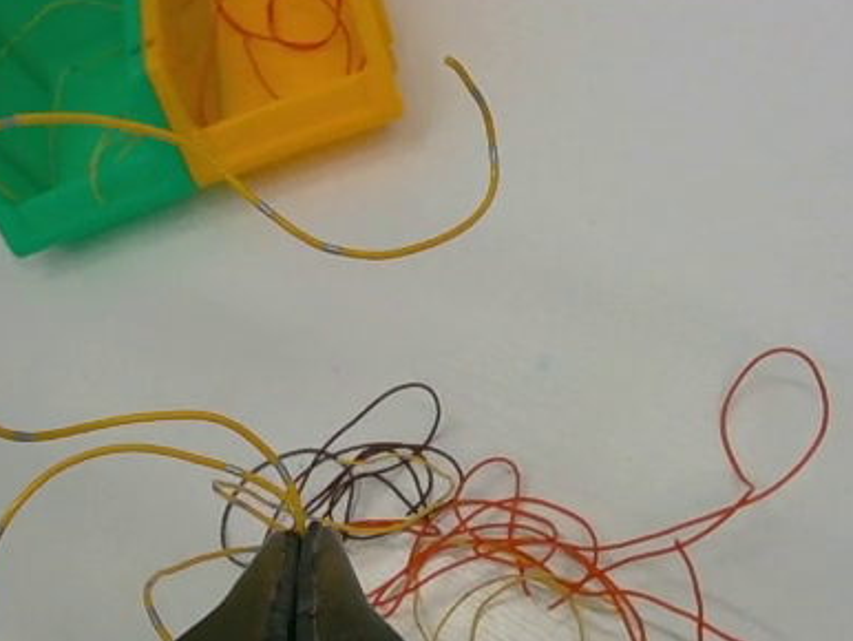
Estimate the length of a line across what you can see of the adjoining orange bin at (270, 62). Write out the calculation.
Physical size: about 12.5 cm
Edge pixels: (145, 42), (384, 10)
Size in pixels = sqrt((384 - 145)^2 + (42 - 10)^2) = 241 px
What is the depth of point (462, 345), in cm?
42.2
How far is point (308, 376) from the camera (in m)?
0.445
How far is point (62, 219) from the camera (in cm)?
49.5
